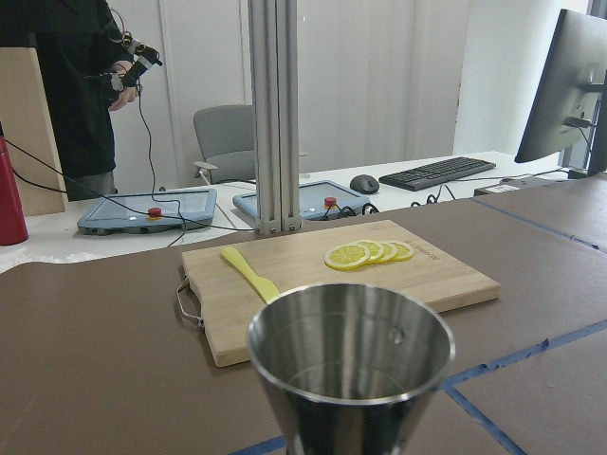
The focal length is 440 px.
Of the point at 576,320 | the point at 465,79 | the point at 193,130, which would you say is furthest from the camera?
the point at 193,130

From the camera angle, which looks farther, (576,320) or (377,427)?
(576,320)

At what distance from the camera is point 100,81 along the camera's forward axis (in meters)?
1.217

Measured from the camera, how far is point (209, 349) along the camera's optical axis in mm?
427

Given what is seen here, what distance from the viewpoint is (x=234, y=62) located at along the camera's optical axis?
2447 millimetres

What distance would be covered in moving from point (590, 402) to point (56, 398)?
1.445ft

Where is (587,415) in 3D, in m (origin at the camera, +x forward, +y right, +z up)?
(0.343, 0.222, -0.146)

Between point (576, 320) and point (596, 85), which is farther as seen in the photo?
point (596, 85)

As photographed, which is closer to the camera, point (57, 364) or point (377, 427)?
point (377, 427)

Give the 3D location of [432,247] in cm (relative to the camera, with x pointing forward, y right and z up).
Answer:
(60.6, 17.6, -2.5)

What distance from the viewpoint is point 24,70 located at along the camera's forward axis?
100.7 centimetres

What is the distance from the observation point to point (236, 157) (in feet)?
7.750

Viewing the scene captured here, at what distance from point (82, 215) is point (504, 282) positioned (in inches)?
38.59

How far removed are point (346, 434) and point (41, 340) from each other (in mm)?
385

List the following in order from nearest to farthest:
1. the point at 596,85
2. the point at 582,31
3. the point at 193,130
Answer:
the point at 582,31 → the point at 596,85 → the point at 193,130

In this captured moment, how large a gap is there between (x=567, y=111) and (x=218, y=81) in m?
1.848

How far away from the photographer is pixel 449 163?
1.519 metres

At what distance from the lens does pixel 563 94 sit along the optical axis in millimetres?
1004

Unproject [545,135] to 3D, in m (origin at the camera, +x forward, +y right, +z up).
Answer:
(1.029, 0.565, 0.222)

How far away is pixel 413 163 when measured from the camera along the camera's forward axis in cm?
158.9

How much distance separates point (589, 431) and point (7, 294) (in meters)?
0.611

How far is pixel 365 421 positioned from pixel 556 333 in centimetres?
35.6

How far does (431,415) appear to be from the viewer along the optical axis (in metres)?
0.346
